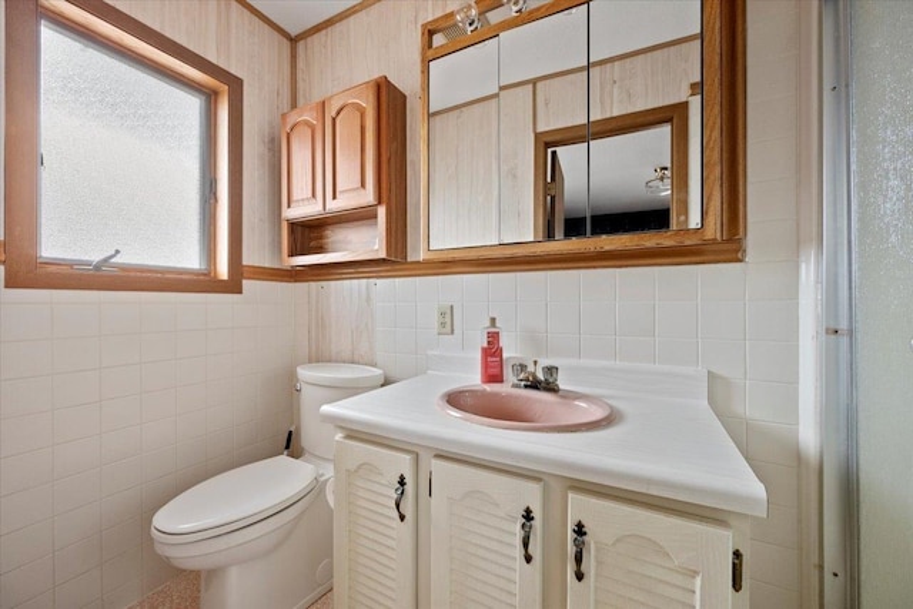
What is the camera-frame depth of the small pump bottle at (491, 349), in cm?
123.8
